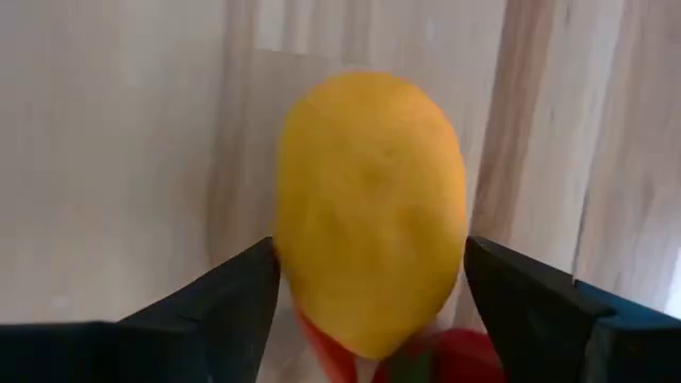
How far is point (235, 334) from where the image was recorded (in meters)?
0.071

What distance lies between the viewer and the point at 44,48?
0.115 metres

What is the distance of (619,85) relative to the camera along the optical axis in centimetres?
12.9

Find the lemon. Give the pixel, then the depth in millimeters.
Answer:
(370, 207), 86 millimeters

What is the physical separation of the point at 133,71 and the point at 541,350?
144 millimetres

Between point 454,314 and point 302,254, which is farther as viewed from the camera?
point 454,314

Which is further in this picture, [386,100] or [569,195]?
[569,195]

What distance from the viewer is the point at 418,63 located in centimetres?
12.4

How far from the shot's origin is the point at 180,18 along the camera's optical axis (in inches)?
4.60

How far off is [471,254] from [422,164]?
34 millimetres

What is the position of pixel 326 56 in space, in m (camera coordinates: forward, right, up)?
(0.121, -0.008, 0.048)

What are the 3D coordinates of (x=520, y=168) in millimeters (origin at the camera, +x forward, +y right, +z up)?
(130, 66, 9)

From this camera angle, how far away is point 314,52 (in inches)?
4.76

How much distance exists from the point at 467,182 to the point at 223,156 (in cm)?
8.9

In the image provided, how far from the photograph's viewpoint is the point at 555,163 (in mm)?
131

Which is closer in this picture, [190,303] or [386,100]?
[190,303]

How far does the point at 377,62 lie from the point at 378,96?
0.136ft

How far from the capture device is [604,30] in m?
0.127
